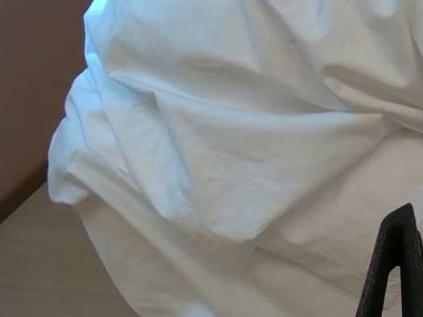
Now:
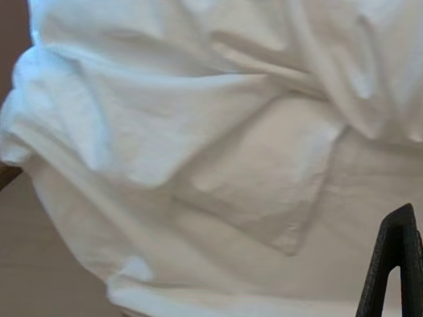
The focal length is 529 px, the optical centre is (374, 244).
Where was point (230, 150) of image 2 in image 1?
[330, 198]
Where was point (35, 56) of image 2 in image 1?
[92, 83]
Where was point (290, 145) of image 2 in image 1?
[401, 193]
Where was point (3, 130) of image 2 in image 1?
[56, 168]
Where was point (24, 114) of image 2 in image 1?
[83, 151]
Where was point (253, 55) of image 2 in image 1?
[368, 91]
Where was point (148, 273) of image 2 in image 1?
out of view
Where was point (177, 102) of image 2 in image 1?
[274, 144]
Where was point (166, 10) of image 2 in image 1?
[263, 36]
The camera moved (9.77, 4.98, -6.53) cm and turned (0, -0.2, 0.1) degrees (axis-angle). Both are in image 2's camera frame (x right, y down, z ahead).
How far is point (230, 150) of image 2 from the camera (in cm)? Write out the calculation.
In image 1: (330, 198)
Lens distortion: small
Corrected for the turn = (330, 198) rotated by (0, 0.2, -0.1) degrees = (332, 198)
Shift in x = 332 - 230 = 102 px
Pixels from centre = 332 - 374 = -42 px
Depth = (focal length * move right - pixels from centre * move ahead) / shift = (529 * 9.77 - (-42) * (-6.53)) / 102 = (5168.33 - 274.26) / 102 = 4894.07 / 102 = 48.0 cm
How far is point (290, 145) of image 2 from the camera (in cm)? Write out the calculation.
In image 1: (401, 193)
Lens distortion: small
Corrected for the turn = (401, 193) rotated by (0, 0.2, -0.1) degrees = (403, 193)
Shift in x = 403 - 290 = 113 px
Pixels from centre = 403 - 374 = 29 px
Depth = (focal length * move right - pixels from centre * move ahead) / shift = (529 * 9.77 - 29 * (-6.53)) / 113 = (5168.33 - (-189.37)) / 113 = 5357.7 / 113 = 47.4 cm
